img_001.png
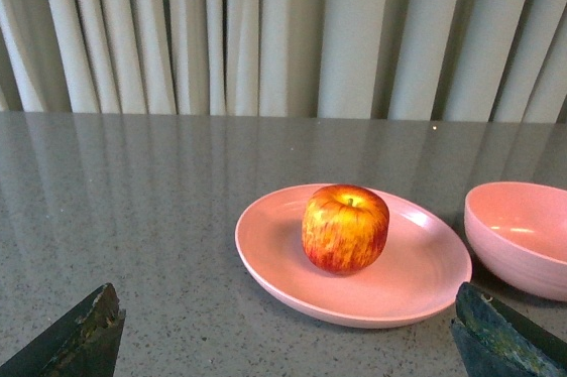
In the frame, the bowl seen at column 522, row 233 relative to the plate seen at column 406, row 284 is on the right.
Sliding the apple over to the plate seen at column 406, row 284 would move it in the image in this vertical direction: down.
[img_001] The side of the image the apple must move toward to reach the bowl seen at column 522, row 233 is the right.
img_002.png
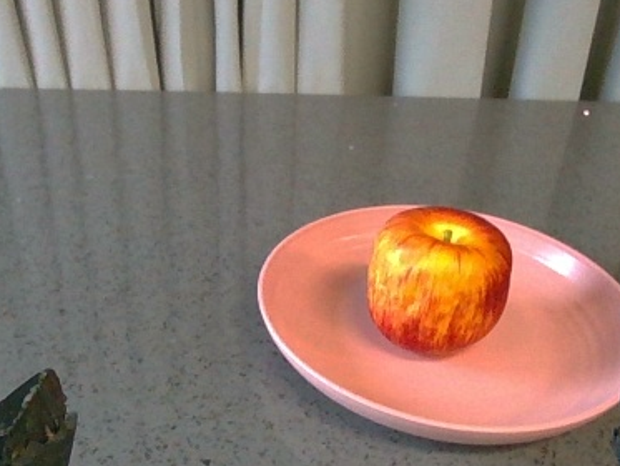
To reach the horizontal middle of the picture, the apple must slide left.
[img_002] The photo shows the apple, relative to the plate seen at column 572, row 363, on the left.
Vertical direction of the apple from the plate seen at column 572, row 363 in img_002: up
